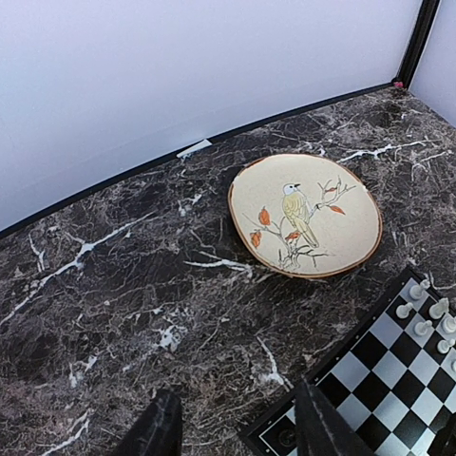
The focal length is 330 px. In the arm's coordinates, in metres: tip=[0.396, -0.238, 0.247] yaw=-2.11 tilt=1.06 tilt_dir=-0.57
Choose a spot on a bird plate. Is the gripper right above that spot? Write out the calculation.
Bird plate: at (306, 216)
Where the gripper would land: (227, 427)
Gap right in the picture ≈ 0.101 m
Gap up in the picture ≈ 0.248 m
Picture right, in the arm's axes = (cos(yaw), sin(yaw)) = (cos(-2.11), sin(-2.11)) = (-0.513, -0.858)
Picture up, in the arm's axes = (-sin(yaw), cos(yaw)) = (0.858, -0.513)
Move = gap right · picture right + gap up · picture up = 0.101 · (-0.513, -0.858) + 0.248 · (0.858, -0.513) = (0.161, -0.214) m
New position = tip + move = (0.396, -0.238) + (0.161, -0.214) = (0.557, -0.452) m
Distance to move = √(0.161² + (-0.214)²) = 0.268 m
Lined up (within 0.02 m)? 0.268 ≥ 0.02, so no
